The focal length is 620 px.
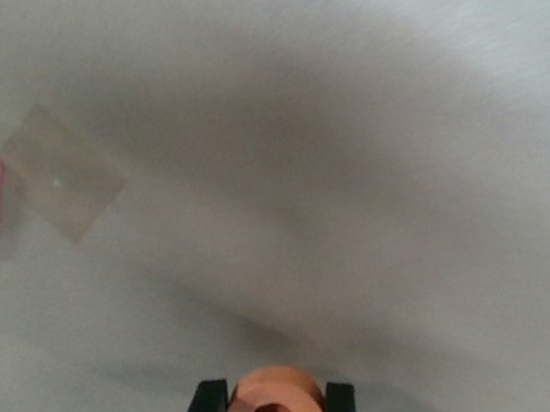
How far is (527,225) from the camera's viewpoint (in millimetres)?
151

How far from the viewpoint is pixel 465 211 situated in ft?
0.499

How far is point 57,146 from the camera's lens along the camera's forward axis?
15.8cm

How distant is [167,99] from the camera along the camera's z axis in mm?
152

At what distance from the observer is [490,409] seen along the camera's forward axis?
16.6cm

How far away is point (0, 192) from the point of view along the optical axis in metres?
0.163

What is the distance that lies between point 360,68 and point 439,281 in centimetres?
5.8

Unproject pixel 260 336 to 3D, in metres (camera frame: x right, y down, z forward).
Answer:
(-0.004, 0.035, 0.167)

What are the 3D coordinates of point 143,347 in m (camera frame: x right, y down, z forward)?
(-0.036, 0.039, 0.171)

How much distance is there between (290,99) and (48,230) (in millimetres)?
73

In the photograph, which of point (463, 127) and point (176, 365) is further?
point (176, 365)

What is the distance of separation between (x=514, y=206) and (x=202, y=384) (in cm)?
9.1

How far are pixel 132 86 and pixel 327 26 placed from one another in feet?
0.163

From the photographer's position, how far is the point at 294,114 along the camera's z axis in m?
0.150

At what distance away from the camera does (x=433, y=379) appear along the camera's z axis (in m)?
0.165

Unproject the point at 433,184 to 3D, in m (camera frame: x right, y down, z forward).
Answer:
(0.040, -0.005, 0.151)

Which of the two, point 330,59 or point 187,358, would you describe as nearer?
point 330,59

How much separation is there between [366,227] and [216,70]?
0.054 meters

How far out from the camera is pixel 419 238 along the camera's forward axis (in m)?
0.155
